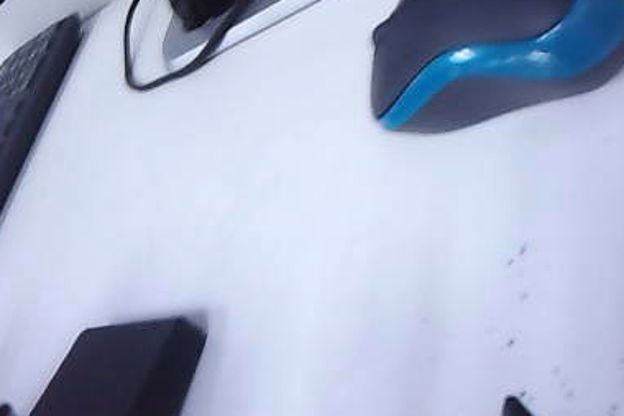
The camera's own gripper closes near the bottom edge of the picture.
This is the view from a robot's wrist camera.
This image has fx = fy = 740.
The blue-black mouse is located 5.2 inches from the end effector's fingertips.
